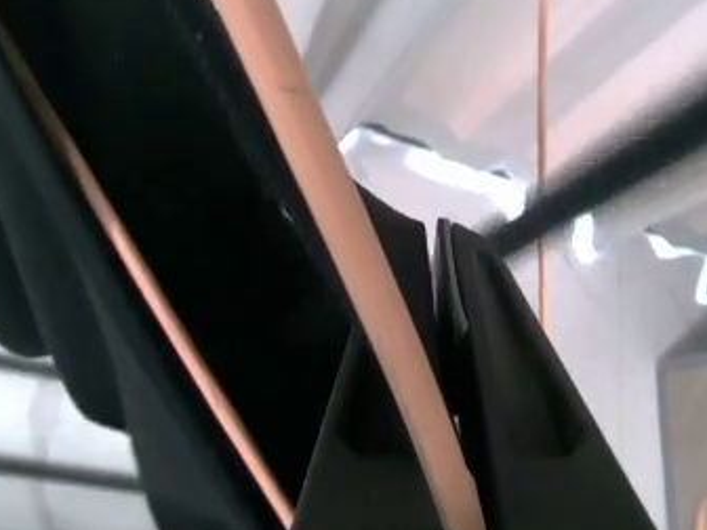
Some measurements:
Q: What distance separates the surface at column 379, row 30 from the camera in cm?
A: ~102 cm
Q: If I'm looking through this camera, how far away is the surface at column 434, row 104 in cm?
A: ~125 cm
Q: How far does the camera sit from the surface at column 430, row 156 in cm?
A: ~141 cm
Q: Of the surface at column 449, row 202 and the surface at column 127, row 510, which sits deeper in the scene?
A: The surface at column 449, row 202
